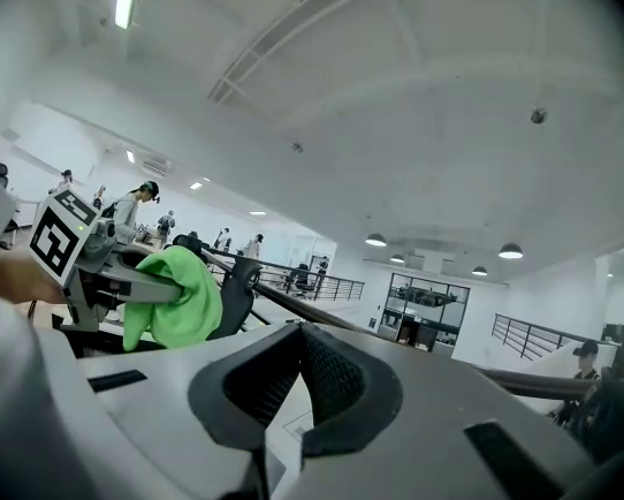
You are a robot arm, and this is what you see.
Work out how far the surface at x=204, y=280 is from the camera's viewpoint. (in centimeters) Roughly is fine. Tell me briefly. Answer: The estimated depth of the surface at x=204, y=280 from the camera is 20 centimeters.
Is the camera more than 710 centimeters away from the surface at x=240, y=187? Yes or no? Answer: No.
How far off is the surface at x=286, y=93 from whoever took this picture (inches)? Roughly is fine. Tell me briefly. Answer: The camera sees the surface at x=286, y=93 at a depth of 83 inches.
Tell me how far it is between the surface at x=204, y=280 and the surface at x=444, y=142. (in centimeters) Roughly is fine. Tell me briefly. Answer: The distance from the surface at x=204, y=280 to the surface at x=444, y=142 is 344 centimeters.
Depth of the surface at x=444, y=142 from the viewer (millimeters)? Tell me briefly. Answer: Measured from the camera, the surface at x=444, y=142 is 2116 millimeters away.
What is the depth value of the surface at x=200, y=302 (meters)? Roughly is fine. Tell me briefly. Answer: Along the camera's viewing axis, the surface at x=200, y=302 is 0.19 meters out.
